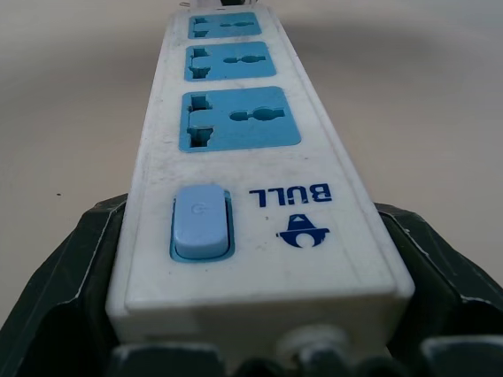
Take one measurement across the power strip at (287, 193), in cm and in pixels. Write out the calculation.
True size: about 5.5 cm
Edge pixels: (137, 162), (376, 212)
Size in pixels = sqrt((376 - 137)^2 + (212 - 162)^2) = 244 px
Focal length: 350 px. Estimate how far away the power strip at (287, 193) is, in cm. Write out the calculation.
Distance = focal length * true size / size in pixels = 350 * 5.5 / 244 = 7.9 cm
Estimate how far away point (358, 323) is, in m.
0.06
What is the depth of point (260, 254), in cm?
6.4
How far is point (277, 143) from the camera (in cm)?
8.7
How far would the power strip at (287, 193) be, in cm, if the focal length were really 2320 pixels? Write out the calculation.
Distance = focal length * true size / size in pixels = 2320 * 5.5 / 244 = 52.3 cm
